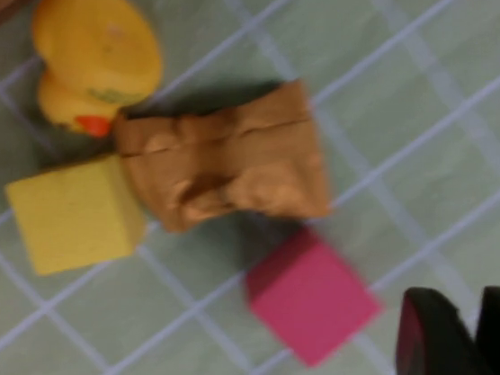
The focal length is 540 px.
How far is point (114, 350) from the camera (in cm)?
24.3
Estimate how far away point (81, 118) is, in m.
0.203
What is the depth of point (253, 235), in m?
0.235
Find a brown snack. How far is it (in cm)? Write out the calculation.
Location: (228, 167)
Endpoints: (129, 184), (319, 146)
Span in pixels = √((319 - 129)² + (184 - 146)²) = 194 px
Real span ≈ 7.7 cm
Depth = focal length · real span / span in pixels = 540 · 7.7 / 194 = 21.4 cm
